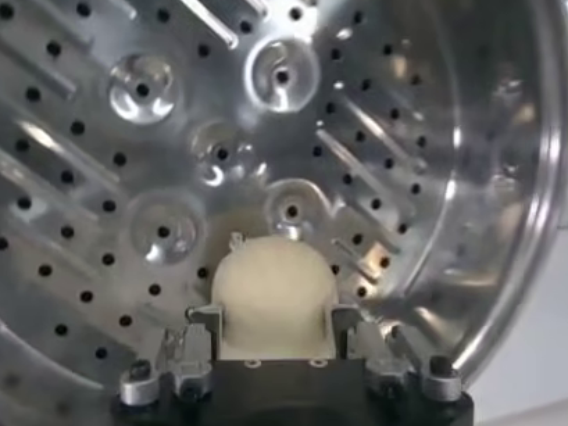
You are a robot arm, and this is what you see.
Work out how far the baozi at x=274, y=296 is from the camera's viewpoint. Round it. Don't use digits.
twenty-three centimetres

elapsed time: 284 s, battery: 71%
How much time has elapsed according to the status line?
284 s

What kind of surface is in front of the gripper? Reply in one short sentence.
It is a shiny, round metal surface dotted with small holes.

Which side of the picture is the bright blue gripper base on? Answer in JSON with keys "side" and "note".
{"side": "bottom", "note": "The gripper base is black, not bright blue."}

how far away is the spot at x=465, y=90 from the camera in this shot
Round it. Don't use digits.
twenty-five centimetres

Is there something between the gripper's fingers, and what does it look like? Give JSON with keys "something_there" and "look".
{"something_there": true, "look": "a smooth, rounded, cream-coloured item like a bun"}

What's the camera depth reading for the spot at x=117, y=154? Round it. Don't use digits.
twenty-two centimetres

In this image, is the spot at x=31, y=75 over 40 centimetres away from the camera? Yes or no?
no

